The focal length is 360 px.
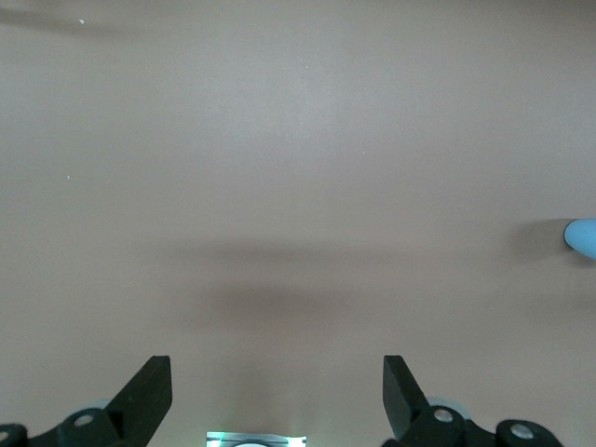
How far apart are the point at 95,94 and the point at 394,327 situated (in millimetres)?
644

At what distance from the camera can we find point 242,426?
2.315ft

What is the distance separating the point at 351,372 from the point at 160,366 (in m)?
0.60

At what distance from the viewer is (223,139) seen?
589 millimetres

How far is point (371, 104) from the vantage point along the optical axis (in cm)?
58.2

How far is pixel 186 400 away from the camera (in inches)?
27.14

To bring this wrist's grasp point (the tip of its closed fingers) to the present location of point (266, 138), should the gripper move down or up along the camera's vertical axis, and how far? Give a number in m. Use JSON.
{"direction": "up", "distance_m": 0.208}

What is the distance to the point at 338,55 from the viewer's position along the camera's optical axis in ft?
1.85

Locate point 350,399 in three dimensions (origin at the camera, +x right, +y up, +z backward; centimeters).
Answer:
(9.7, -33.5, -69.8)

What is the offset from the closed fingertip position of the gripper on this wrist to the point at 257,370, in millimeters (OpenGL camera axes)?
(-72, -207, -514)

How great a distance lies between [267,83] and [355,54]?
14.5cm

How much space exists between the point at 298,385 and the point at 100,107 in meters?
0.60

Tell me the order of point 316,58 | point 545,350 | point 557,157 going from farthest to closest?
1. point 545,350
2. point 557,157
3. point 316,58

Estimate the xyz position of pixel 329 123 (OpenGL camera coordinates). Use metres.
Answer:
(0.046, 0.170, -0.588)

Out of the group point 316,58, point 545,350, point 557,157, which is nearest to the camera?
point 316,58

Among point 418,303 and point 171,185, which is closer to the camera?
point 171,185

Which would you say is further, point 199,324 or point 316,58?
point 199,324

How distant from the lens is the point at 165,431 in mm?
703

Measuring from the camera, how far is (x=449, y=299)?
0.66 meters

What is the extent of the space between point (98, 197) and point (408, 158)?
0.52m

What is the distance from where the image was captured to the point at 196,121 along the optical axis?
0.58 m

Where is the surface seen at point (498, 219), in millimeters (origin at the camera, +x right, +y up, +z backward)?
(346, 14, -628)

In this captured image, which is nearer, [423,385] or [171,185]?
[171,185]

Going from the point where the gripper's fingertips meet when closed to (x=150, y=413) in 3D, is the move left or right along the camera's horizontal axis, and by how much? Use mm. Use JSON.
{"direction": "left", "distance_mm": 45}

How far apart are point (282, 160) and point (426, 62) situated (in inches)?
10.90

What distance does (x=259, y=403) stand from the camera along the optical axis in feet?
2.28

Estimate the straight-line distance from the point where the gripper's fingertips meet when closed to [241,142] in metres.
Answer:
0.48
